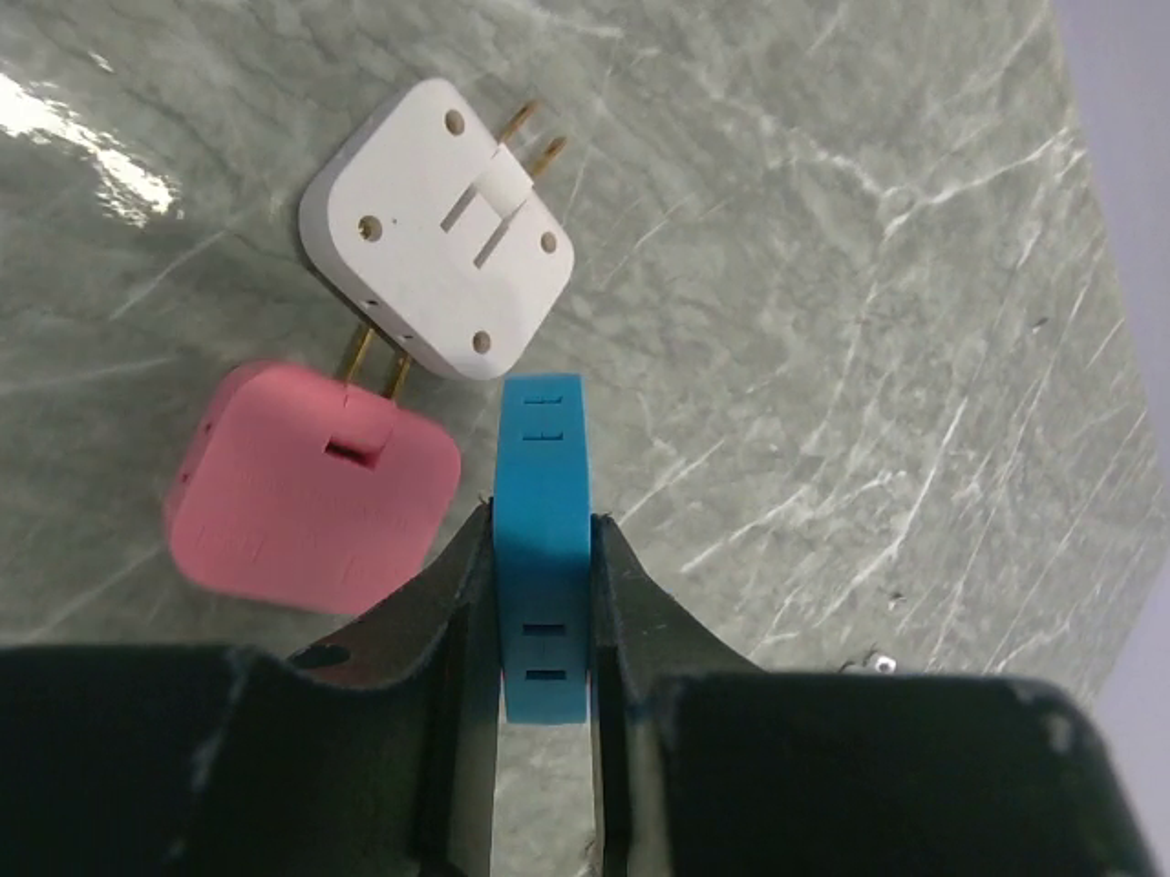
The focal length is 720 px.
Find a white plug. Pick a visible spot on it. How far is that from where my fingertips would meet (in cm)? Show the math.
Where the fingertips would meet: pixel (554, 528), depth: about 14.9 cm
White plug: pixel (428, 223), depth: about 17.4 cm
Forward = object depth - fingertip depth = 17.4 - 14.9 = 2.5 cm
Right of the fingertips: about -3.2 cm
Down from the fingertips: about -7.1 cm
Distance = sqrt(forward^2 + right^2 + down^2) = sqrt(2.5^2 + (-3.2)^2 + (-7.1)^2) = 8.2 cm
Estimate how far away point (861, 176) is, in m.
0.299
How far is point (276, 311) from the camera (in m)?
0.175
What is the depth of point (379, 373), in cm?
19.6
